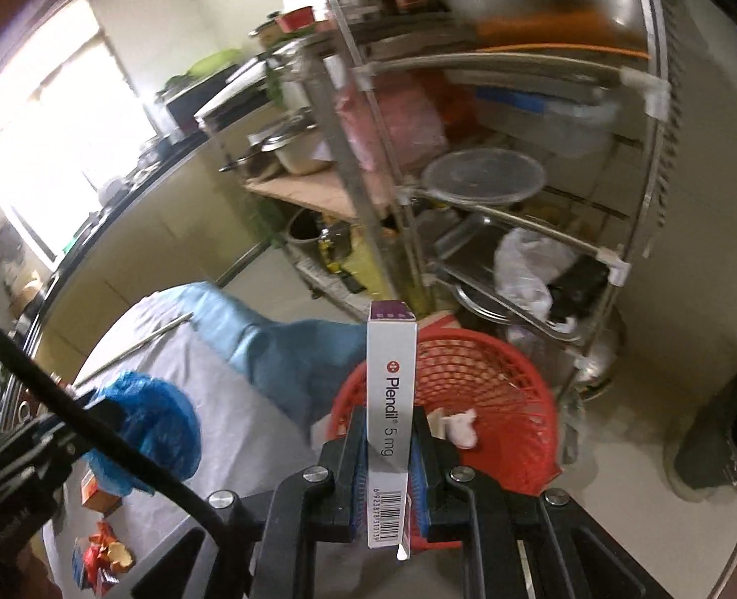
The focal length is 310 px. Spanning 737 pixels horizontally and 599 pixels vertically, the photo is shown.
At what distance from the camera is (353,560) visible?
0.260 meters

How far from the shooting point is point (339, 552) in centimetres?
26.1

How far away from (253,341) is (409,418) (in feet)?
1.035

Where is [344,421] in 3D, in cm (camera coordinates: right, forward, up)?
(-2.9, 33.6, -13.9)

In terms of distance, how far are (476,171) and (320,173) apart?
0.420 meters

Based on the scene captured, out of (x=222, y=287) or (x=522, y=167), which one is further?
(x=222, y=287)

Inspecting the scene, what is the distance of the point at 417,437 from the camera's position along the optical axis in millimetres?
93

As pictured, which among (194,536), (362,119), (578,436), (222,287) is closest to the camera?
(194,536)

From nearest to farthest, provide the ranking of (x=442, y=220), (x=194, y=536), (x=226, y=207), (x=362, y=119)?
(x=194, y=536)
(x=362, y=119)
(x=442, y=220)
(x=226, y=207)

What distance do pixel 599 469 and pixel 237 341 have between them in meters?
0.897

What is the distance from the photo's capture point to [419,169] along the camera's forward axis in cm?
45.3

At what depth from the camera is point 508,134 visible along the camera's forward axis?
0.483 metres

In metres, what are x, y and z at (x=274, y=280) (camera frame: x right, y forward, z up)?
(-0.466, 1.503, 0.099)

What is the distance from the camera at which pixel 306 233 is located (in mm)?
1074

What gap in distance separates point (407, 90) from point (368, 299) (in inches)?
23.73

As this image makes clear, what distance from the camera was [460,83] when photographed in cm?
43.2

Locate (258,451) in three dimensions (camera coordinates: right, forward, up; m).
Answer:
(-0.112, 0.269, -0.149)

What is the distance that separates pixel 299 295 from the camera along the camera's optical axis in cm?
136.4

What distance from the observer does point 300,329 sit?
0.517 m

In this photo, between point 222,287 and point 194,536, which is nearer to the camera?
point 194,536

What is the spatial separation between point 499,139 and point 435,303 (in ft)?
1.173

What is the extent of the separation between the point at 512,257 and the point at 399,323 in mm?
458

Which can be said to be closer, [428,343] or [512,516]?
[512,516]
